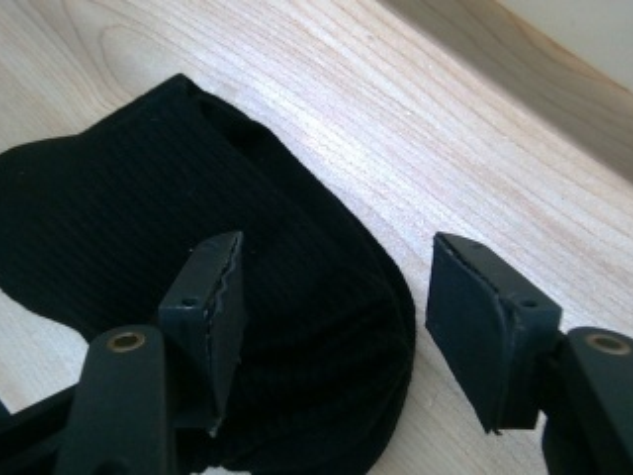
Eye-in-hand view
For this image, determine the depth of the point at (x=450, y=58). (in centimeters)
15.3 centimeters
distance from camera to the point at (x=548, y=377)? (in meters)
0.071 meters
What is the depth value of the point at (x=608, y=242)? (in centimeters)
13.8 centimeters
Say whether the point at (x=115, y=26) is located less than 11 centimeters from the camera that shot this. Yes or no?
no
